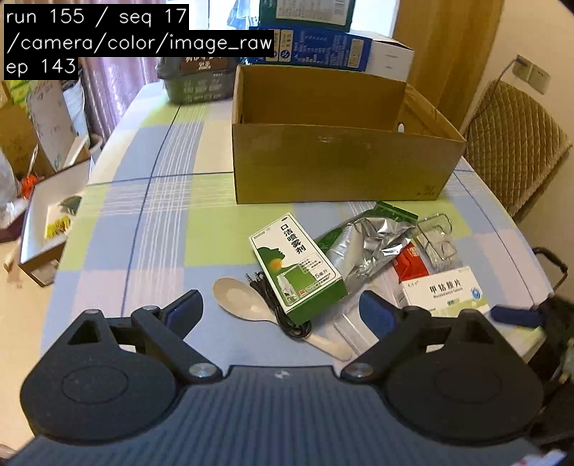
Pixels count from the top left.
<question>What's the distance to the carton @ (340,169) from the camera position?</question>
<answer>Around 33.3 centimetres</answer>
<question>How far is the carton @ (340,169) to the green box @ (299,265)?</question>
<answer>Around 15.4 centimetres</answer>
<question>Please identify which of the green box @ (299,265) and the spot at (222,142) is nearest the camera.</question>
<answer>The green box @ (299,265)</answer>
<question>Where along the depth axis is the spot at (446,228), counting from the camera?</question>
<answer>Around 37.0 centimetres</answer>
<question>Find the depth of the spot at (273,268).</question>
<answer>Around 24.8 centimetres</answer>
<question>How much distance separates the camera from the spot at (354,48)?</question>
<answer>Around 49.0 centimetres</answer>
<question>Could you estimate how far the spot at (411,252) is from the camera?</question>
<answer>Around 30.9 centimetres</answer>
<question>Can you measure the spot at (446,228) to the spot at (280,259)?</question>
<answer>Around 29.0 centimetres</answer>
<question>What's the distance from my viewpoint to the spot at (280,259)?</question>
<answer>Around 25.2 centimetres</answer>
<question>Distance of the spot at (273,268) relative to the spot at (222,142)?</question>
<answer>Around 30.6 centimetres</answer>
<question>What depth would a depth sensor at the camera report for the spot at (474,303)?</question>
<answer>Around 25.9 centimetres</answer>
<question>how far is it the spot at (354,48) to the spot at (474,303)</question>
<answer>Around 55.6 centimetres</answer>
